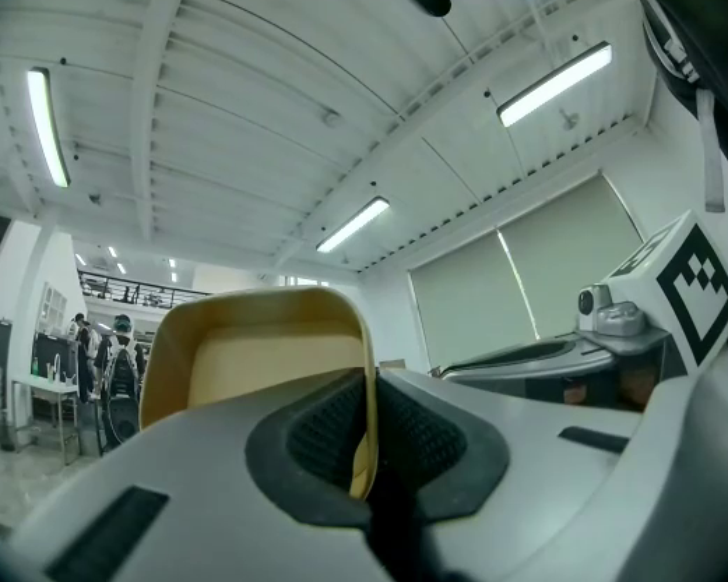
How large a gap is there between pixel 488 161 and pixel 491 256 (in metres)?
1.612

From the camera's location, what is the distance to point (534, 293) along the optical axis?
9.079 feet

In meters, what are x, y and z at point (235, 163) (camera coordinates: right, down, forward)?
(-1.331, -1.261, 1.723)

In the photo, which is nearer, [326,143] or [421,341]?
[326,143]

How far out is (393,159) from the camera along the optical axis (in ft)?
6.679

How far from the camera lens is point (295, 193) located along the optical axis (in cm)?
230.8

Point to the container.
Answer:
[257,360]

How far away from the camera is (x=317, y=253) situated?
12.586 feet

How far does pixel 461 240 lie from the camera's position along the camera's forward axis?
3413mm

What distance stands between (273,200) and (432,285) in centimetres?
309.5

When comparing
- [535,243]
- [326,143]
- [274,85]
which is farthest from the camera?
[535,243]

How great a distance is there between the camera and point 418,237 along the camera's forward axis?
12.696ft

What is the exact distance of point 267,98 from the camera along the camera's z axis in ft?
3.895

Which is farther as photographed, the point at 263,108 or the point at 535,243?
the point at 535,243

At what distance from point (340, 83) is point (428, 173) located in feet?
4.961

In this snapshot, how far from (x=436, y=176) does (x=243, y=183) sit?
234.5 cm

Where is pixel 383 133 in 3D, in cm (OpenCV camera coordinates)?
(18.6, -152.5, 170.0)

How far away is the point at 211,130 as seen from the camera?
1309 mm
